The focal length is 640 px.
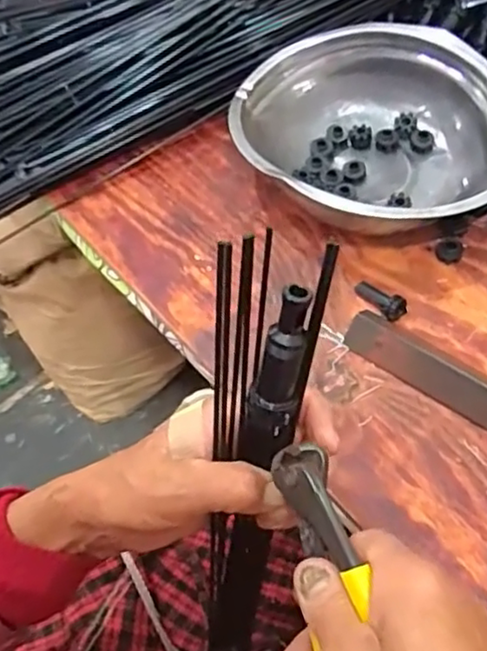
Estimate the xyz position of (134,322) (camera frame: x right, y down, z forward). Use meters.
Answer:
(-0.182, -0.001, 1.107)

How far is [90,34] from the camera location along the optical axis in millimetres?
588

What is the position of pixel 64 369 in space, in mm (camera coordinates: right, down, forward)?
(-335, 87, 1236)

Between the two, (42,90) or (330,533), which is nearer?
(330,533)

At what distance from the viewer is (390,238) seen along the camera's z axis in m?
0.493

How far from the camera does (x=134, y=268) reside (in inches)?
20.55

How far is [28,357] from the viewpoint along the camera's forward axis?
4.705 ft

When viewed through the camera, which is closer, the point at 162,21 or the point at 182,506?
the point at 182,506

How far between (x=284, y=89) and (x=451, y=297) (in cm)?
22.6

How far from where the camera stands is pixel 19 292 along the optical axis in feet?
3.656

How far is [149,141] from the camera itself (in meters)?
0.570

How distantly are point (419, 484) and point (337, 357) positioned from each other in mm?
105

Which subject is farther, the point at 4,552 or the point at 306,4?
the point at 306,4

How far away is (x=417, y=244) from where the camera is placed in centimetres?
49.1

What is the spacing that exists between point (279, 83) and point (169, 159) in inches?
4.45

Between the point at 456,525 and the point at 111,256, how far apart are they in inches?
12.98

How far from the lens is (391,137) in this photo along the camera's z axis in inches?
21.33

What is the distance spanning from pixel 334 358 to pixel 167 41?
0.318 meters

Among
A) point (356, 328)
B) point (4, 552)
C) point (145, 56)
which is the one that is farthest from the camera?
point (145, 56)

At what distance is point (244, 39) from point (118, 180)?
0.164 metres

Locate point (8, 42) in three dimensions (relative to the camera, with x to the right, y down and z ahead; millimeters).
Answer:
(-213, -256, 619)

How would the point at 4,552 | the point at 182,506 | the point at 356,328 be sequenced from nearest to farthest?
the point at 182,506, the point at 4,552, the point at 356,328

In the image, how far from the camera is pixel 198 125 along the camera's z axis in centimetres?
57.8
